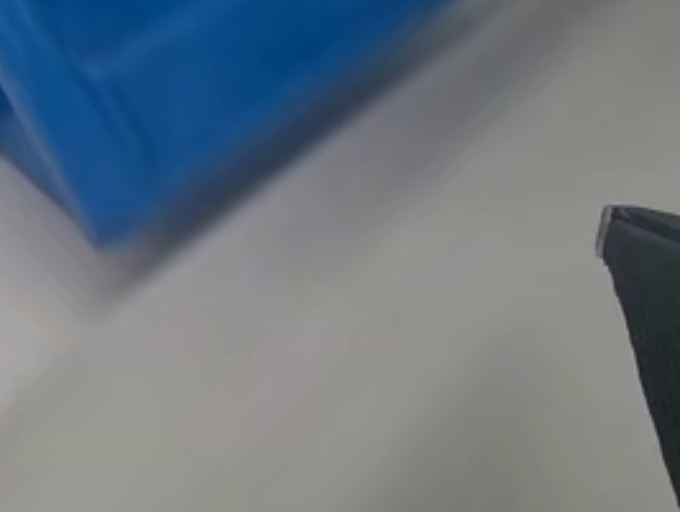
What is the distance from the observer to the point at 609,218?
10.9 centimetres

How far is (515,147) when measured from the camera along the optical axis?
0.226 metres

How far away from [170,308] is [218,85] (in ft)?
0.155

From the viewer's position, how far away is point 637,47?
0.812ft

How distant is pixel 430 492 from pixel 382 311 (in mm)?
40

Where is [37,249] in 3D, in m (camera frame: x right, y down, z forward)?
(-0.063, -0.001, 0.203)

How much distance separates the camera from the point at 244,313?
0.644 ft

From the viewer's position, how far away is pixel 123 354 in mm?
189

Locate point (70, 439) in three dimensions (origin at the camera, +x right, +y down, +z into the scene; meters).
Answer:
(-0.048, 0.032, 0.177)

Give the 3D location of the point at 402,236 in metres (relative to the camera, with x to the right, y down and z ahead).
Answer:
(0.012, -0.004, 0.210)

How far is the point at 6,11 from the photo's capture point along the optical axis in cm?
14.9

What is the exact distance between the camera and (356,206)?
21.4 cm

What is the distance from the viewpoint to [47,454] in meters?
0.174

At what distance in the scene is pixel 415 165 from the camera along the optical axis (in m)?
0.222
